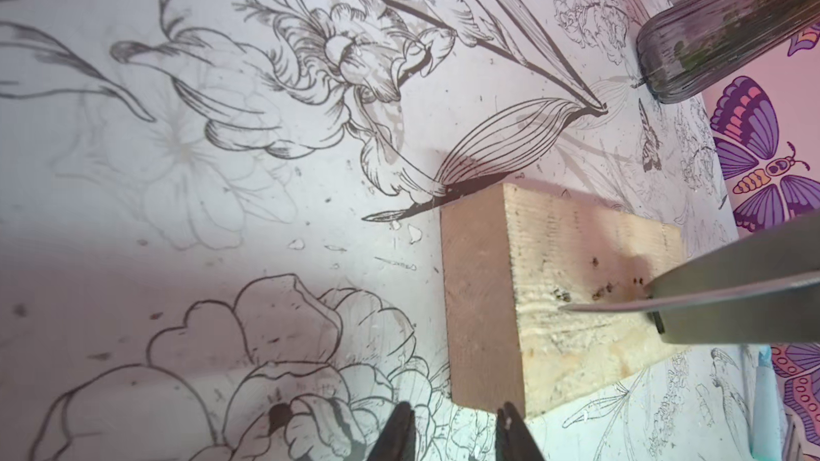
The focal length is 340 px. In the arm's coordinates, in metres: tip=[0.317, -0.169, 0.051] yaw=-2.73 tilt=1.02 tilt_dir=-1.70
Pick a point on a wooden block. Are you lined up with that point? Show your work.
Wooden block: at (537, 251)
Where the gripper would land, going straight down: (385, 406)
Error right in the image ≈ 0.041 m
Error up in the image ≈ 0.054 m
Image right, in the arm's axes = (cos(yaw), sin(yaw)) = (cos(-2.73), sin(-2.73)) = (-0.916, -0.400)
Image up, in the arm's axes = (-sin(yaw), cos(yaw)) = (0.400, -0.916)
Move = error right · image right + error up · image up = 0.041 · (-0.916, -0.400) + 0.054 · (0.400, -0.916) = (-0.016, -0.066) m
New position = tip + move = (0.317, -0.169) + (-0.016, -0.066) = (0.301, -0.235) m
Distance to move = √((-0.016)² + (-0.066)²) = 0.068 m
Lined up (within 0.02 m)? 0.068 ≥ 0.02, so no
